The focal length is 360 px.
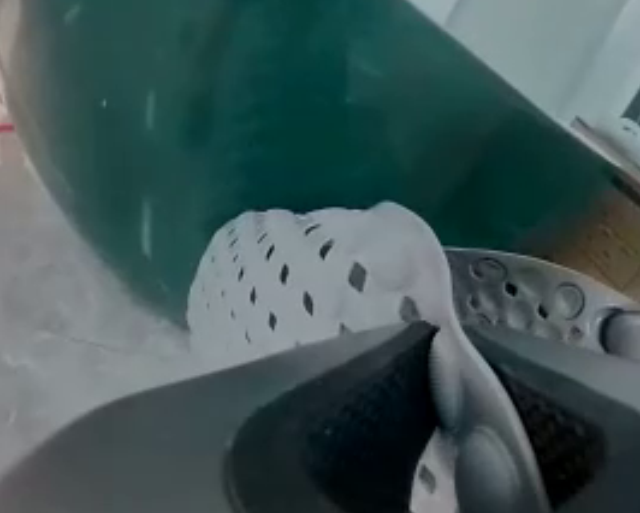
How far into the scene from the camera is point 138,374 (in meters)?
0.550

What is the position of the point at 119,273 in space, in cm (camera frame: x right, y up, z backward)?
(-32.9, -3.9, -61.9)

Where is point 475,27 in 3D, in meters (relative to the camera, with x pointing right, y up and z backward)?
(0.480, 0.741, -0.956)

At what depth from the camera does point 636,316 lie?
14.2 centimetres

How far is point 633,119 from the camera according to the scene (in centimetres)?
146.6

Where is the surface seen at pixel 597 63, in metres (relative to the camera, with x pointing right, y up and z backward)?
(1.094, 0.736, -1.030)

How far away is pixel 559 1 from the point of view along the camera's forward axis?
875mm

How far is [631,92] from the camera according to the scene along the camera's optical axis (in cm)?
96.3

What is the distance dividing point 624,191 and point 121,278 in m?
1.035

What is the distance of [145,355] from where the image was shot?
57.7 cm

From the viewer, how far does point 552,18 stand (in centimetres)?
92.4

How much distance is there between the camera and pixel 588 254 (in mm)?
755

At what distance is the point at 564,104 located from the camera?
46.95 inches

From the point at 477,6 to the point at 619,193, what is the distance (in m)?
0.757
